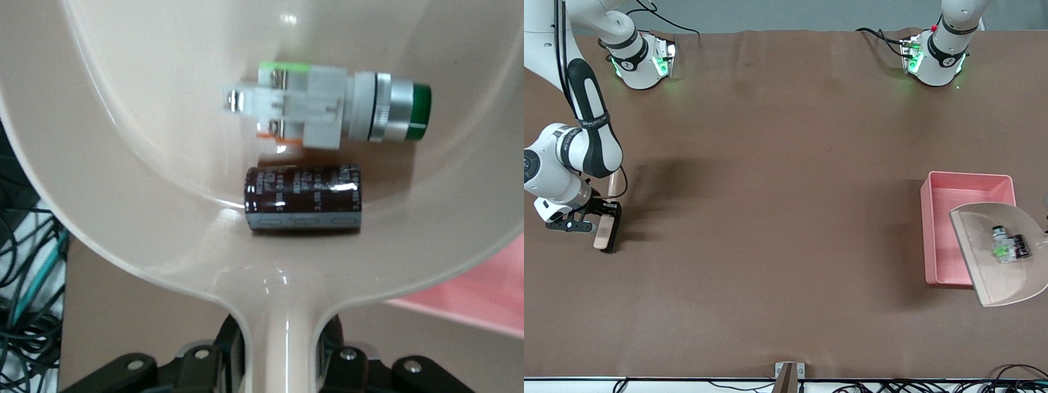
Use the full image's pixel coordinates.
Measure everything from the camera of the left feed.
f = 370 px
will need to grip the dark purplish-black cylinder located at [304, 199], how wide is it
About 3cm
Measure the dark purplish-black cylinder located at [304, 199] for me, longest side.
About 6cm
